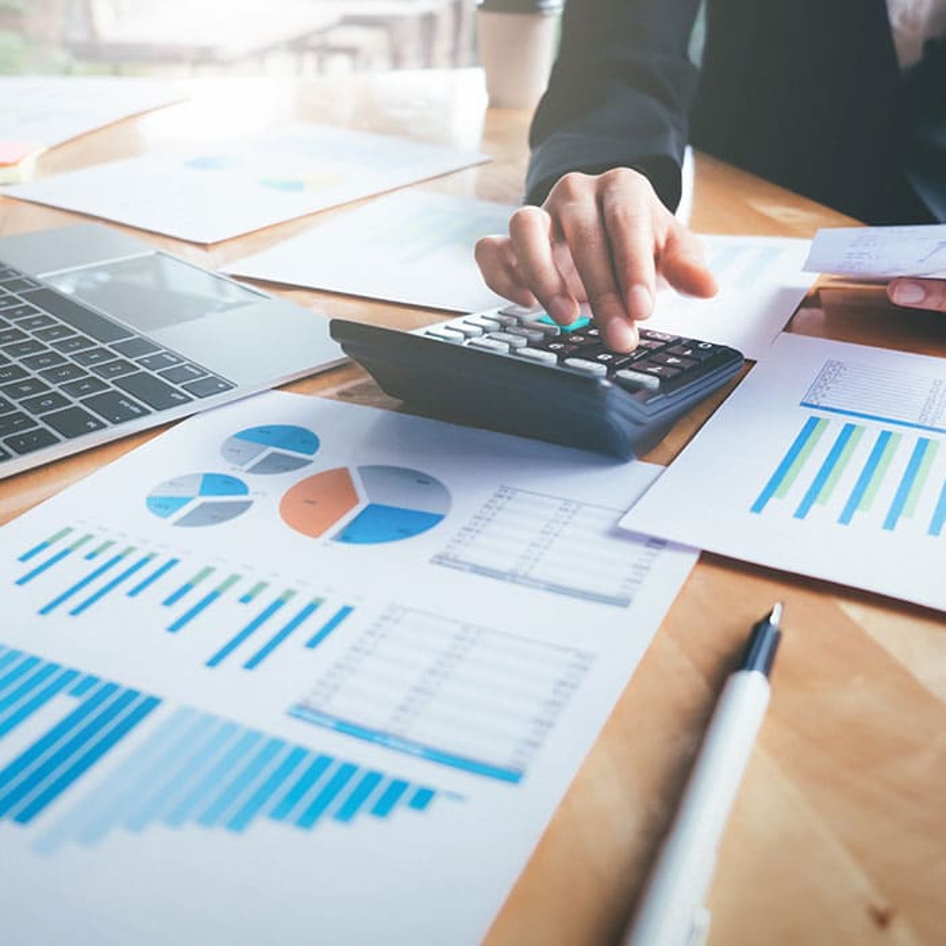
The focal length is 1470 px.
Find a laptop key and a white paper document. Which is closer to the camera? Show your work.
Laptop key: at (77, 316), depth ~ 66.8 cm
White paper document: at (246, 180), depth ~ 95.1 cm
Comparison: 66.8 < 95.1
Answer: laptop key
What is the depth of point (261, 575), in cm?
48.8
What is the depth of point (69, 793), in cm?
41.2
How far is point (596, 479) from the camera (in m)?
0.55
